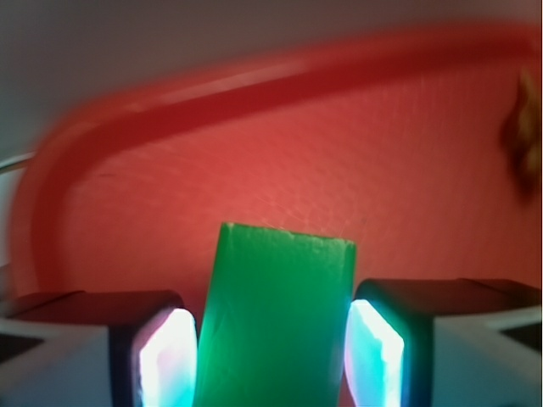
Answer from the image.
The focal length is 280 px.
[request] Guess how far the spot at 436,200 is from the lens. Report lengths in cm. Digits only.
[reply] 13.3
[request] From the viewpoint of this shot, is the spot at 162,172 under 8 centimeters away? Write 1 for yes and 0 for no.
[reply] 0
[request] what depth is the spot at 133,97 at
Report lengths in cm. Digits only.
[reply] 12.4
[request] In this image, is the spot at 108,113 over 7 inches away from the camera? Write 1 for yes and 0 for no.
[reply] 0
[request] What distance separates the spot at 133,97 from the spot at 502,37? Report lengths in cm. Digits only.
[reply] 20.7
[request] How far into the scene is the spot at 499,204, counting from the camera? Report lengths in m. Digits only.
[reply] 0.134
